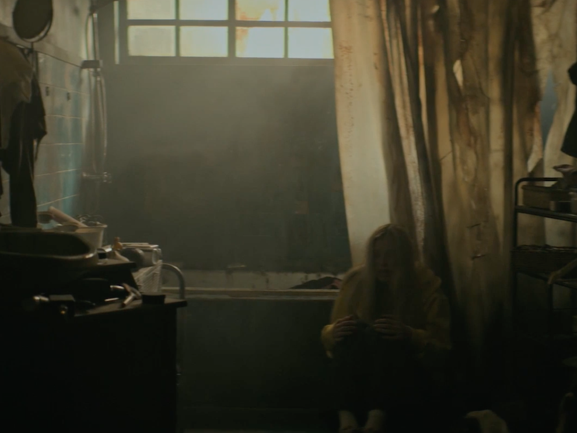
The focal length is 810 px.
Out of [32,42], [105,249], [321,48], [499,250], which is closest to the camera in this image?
[105,249]

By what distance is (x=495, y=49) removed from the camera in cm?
338

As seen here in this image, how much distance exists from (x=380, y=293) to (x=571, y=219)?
786mm

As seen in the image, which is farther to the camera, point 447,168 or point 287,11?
point 287,11

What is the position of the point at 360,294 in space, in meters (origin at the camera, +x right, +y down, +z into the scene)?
(0.29, 0.32, 3.30)

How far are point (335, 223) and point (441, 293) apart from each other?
138cm

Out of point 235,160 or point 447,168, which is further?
point 235,160

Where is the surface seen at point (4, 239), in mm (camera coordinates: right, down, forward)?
(-744, 61, 2082)

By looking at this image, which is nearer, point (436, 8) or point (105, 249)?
point (105, 249)

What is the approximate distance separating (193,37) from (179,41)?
84 mm

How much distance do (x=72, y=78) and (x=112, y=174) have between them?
0.95 meters

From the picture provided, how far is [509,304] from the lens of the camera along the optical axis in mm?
3500

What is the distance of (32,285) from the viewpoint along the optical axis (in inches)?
63.2

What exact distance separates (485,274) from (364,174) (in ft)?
2.17

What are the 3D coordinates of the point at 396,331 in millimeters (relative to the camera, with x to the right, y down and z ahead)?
(404, 433, 3081)

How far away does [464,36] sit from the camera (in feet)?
11.0

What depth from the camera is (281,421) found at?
3.55 metres

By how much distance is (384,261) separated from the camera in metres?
3.24

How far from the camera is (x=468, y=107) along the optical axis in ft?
11.1

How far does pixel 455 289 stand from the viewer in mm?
3500

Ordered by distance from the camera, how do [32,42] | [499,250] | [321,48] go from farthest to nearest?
[321,48] → [499,250] → [32,42]

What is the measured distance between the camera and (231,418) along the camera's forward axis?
3577 mm

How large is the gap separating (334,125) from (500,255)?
1385 millimetres
